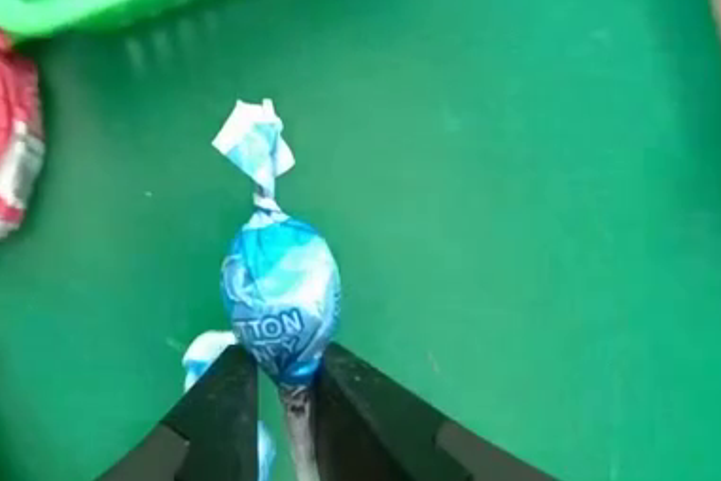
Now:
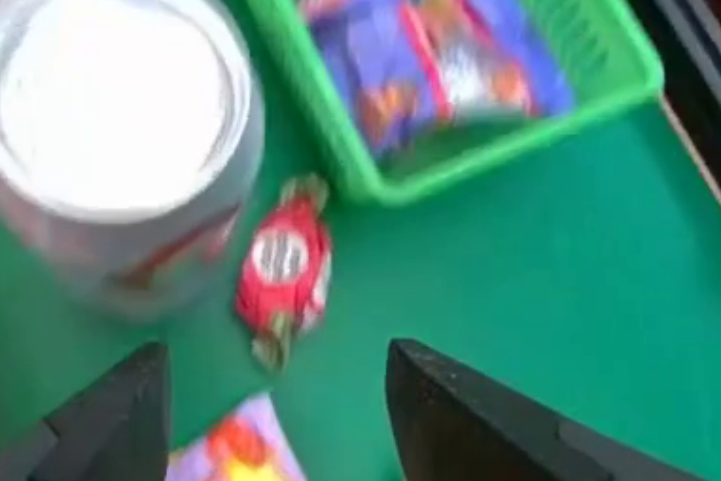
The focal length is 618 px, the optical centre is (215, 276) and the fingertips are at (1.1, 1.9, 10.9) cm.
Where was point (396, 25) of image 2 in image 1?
out of view
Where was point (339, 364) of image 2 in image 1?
[59, 286]
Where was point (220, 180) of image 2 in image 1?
out of view
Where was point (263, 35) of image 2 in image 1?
out of view
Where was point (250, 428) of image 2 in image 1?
out of view
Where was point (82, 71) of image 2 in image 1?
out of view
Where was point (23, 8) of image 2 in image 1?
out of view
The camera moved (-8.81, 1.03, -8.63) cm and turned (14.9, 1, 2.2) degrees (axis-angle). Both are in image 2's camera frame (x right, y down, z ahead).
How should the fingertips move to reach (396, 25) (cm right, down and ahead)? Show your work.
In image 1: out of view, so can't triangulate
Depth by eye ≈ 23.1 cm
Right of the camera = (x - centre x) · depth / focal length = (396 - 215) · 23.1 / 618 = 6.8 cm
Down from the camera = (y - centre y) · depth / focal length = (25 - 276) · 23.1 / 618 = -9.4 cm
Offset = (right, down, depth) - fingertips = (6.8, -9.4, 23.1) - (1.1, 1.9, 10.9) = (5.7, -11.3, 12.2) cm
Between the fingers? no
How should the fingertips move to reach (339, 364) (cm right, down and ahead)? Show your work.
In image 1: (59, 286)
Lens distortion: small
Corrected for the turn = (59, 286) rotated by (-14.9, -1, -2.2) degrees = (45, 458)
Parallax in x = 45 - 339 = -294 px
Pixels from centre = 45 - 215 = -170 px
Depth = (focal length · move right - pixels from centre · move ahead) / parallax = (618 · (-8.81) - (-170) · (-8.63)) / (-294) = (-5444.58 - 1467.1) / (-294) = -6911.68 / (-294) = 23.5 cm
Right of the camera = (x - centre x) · depth / focal length = (339 - 215) · 23.5 / 618 = 4.7 cm
Down from the camera = (y - centre y) · depth / focal length = (364 - 276) · 23.5 / 618 = 3.3 cm
Offset = (right, down, depth) - fingertips = (4.7, 3.3, 23.5) - (1.1, 1.9, 10.9) = (3.6, 1.4, 12.6) cm
Between the fingers? no
